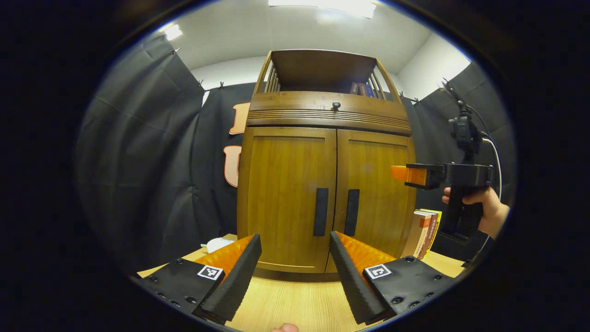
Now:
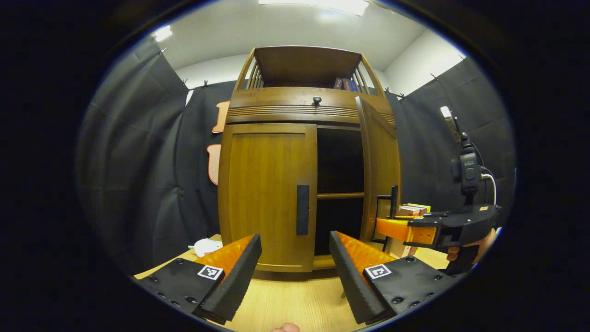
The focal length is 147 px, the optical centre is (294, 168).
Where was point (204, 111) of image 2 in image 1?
[221, 112]
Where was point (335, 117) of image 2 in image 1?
[353, 122]
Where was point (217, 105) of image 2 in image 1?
[234, 107]
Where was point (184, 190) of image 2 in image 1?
[198, 189]
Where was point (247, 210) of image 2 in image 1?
[266, 211]
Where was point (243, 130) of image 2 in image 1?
[263, 133]
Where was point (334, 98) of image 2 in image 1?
[352, 103]
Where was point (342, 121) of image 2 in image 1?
[360, 126]
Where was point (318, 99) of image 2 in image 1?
[337, 105]
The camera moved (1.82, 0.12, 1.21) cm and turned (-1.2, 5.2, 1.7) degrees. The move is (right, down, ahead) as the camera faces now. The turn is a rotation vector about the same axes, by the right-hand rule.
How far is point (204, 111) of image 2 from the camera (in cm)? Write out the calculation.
Match in image 1: (221, 112)
Lens distortion: too large to triangulate
Depth by eye ≈ 89.9 cm
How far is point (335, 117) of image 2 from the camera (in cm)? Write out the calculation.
Match in image 1: (353, 122)
Lens distortion: too large to triangulate
Depth by eye ≈ 41.5 cm
